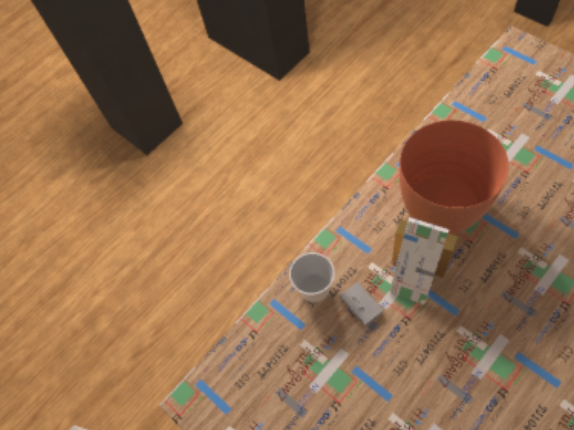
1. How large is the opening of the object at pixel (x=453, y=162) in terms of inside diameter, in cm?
20.2
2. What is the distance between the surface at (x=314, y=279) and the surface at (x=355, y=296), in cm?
9.7
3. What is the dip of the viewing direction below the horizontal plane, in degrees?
60
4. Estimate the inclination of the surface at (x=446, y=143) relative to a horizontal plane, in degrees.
83
